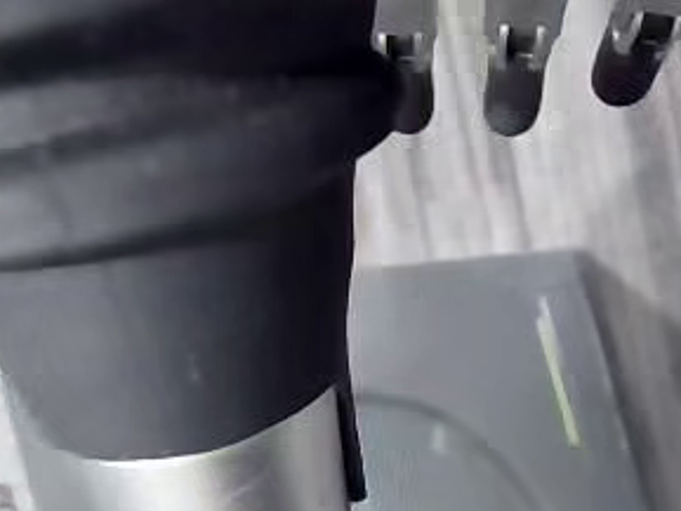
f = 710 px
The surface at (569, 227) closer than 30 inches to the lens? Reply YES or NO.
YES
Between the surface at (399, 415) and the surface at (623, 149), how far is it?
14 inches
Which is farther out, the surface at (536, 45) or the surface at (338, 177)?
The surface at (536, 45)
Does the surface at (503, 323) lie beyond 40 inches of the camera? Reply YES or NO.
NO
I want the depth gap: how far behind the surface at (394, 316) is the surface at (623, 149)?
9 inches
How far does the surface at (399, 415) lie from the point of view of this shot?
13 inches
